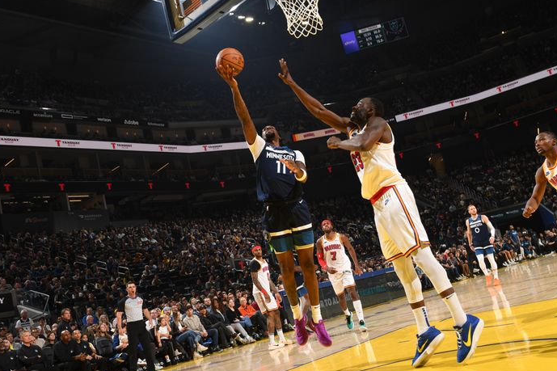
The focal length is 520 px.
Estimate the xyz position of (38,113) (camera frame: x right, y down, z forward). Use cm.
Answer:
(-1286, -386, 2796)

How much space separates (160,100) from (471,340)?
34749mm

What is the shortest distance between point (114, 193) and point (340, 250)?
24.1m

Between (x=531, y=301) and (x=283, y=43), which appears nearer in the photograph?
(x=531, y=301)

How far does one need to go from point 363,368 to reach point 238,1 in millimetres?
5659

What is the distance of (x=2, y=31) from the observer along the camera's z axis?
2979 centimetres

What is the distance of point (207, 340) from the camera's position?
12.8m

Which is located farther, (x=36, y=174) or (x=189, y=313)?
(x=36, y=174)

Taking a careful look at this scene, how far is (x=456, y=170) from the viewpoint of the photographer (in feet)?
124

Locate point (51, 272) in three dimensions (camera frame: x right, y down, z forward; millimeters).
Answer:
(-8334, 3204, 19164)

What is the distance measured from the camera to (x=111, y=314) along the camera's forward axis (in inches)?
647

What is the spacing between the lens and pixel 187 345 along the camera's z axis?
12.2 metres

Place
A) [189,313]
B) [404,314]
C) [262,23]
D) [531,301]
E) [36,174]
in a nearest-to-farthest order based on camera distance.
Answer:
[531,301] < [404,314] < [189,313] < [36,174] < [262,23]

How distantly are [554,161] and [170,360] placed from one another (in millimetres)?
9230

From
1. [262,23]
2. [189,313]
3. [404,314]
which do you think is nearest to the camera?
[404,314]

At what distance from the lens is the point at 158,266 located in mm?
21950

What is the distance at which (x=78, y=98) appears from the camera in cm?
3227

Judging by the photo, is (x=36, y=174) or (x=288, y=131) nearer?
(x=36, y=174)

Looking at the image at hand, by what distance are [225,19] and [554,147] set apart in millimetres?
32000

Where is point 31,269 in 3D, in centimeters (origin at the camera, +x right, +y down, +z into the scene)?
(-921, 313, 1946)

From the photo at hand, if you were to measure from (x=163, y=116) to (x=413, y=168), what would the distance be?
19127mm

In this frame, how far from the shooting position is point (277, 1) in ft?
35.8

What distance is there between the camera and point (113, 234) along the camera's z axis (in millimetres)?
25910
